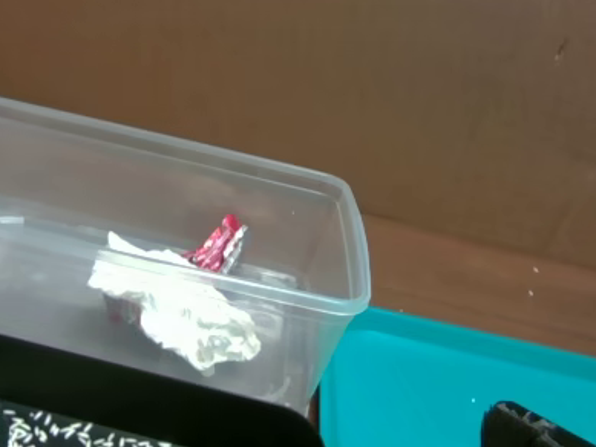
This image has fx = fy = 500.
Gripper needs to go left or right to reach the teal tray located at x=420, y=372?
Hmm, right.
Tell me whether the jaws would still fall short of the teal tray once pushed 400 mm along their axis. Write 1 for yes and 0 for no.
0
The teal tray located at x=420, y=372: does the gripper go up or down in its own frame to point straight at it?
Go down.
